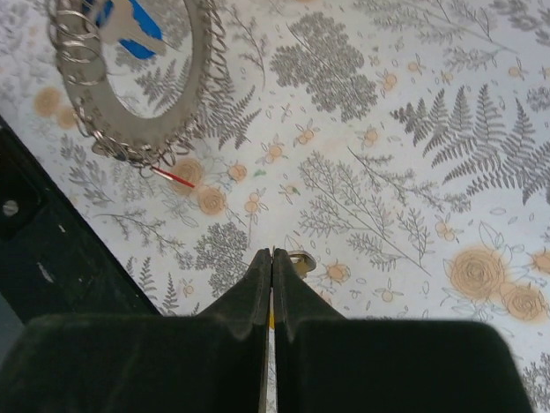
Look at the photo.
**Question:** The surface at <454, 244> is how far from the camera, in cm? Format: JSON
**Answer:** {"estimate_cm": 30.0}

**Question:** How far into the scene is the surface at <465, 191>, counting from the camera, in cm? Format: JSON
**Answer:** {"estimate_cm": 30.6}

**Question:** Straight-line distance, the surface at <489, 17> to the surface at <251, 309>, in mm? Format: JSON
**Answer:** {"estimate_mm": 385}

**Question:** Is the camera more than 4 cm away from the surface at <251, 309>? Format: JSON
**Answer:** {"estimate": true}

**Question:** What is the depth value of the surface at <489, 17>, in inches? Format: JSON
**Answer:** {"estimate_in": 13.0}

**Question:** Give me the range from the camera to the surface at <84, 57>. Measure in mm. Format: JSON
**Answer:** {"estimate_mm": 175}

